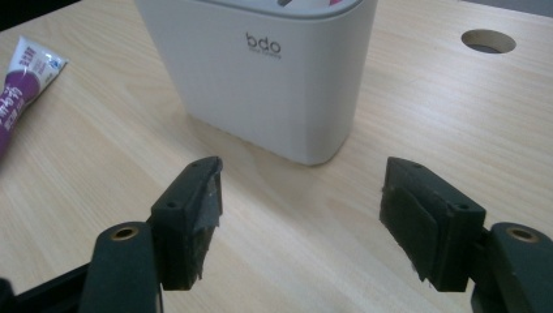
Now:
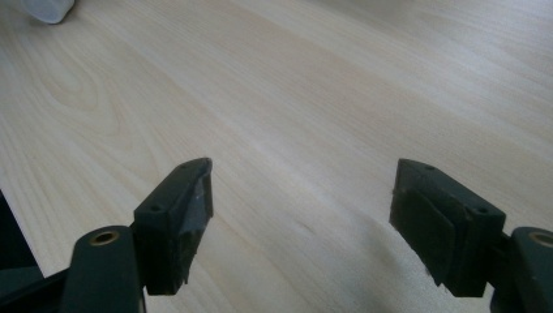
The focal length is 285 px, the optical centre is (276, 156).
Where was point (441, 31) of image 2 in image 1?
[347, 225]
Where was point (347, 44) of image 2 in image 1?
[253, 241]
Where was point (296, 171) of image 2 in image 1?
out of view
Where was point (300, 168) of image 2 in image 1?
out of view
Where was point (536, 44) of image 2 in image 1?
hidden
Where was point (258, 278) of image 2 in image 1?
out of view
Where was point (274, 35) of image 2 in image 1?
hidden
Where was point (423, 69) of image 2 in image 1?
[324, 280]
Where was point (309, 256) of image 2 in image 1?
out of view
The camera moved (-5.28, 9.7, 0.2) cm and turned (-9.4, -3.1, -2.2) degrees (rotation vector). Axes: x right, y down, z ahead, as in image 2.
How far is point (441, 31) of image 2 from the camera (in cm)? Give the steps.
Same point in image 1: (347, 225)
Lens distortion: small
Without the rotation = (347, 225) rotated by (9.4, 3.1, 2.2) degrees = (360, 181)
Parallax in y = 181 - 31 = 150 px
Pixels from centre = 181 - 156 = 25 px
Depth = (focal length · move down - pixels from centre · move ahead) / parallax = (285 · 9.7 - 25 · 0.2) / 150 = (2764.5 - 5) / 150 = 2759.5 / 150 = 18.4 cm
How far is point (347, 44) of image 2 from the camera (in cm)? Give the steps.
Same point in image 1: (253, 241)
Lens distortion: small
Without the rotation = (253, 241) rotated by (9.4, 3.1, 2.2) degrees = (267, 191)
Parallax in y = 191 - 44 = 147 px
Pixels from centre = 191 - 156 = 35 px
Depth = (focal length · move down - pixels from centre · move ahead) / parallax = (285 · 9.7 - 35 · 0.2) / 147 = (2764.5 - 7) / 147 = 2757.5 / 147 = 18.8 cm
